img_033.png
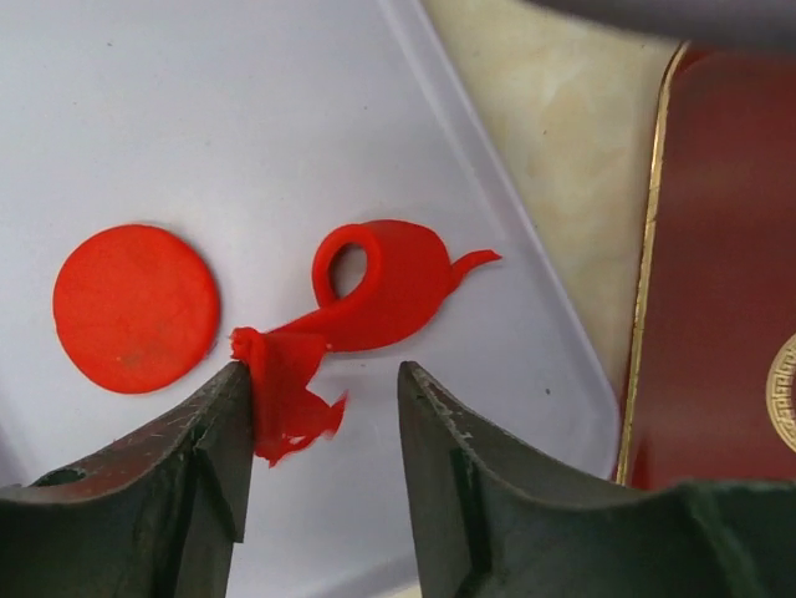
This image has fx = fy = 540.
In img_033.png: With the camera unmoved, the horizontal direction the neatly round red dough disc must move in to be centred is right.
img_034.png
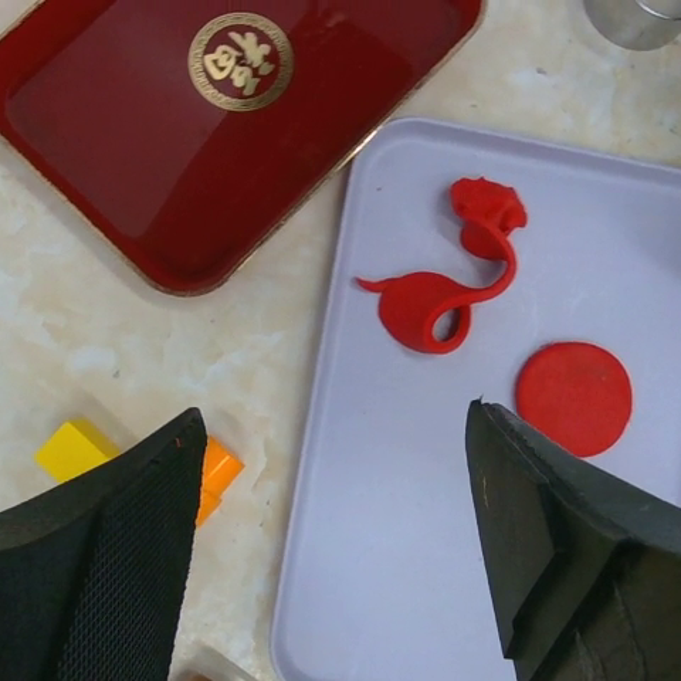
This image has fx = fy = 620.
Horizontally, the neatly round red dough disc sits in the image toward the right.
